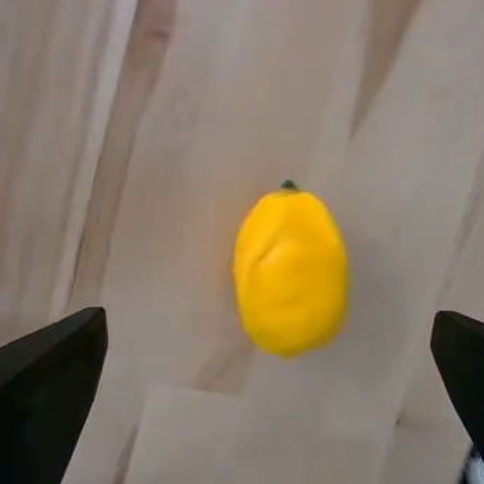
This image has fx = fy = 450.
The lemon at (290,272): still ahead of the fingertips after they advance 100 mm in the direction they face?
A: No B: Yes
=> A
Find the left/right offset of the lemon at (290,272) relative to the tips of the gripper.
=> 9 mm right
